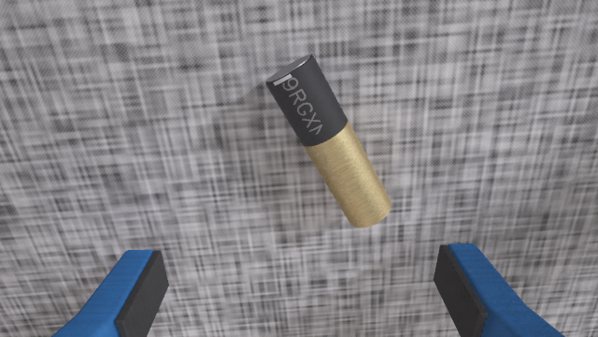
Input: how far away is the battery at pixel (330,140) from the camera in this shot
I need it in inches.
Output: Close to 3.6 inches.
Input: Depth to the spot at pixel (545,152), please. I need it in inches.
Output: About 4.3 inches.
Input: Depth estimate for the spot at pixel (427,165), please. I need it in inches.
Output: About 4.4 inches from the camera.
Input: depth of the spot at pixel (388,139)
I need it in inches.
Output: It's about 4.2 inches away.
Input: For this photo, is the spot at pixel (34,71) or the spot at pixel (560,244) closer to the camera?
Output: The spot at pixel (34,71) is closer.
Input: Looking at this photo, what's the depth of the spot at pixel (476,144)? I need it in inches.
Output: I'd estimate 4.3 inches.
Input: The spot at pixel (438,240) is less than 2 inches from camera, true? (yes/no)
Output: No
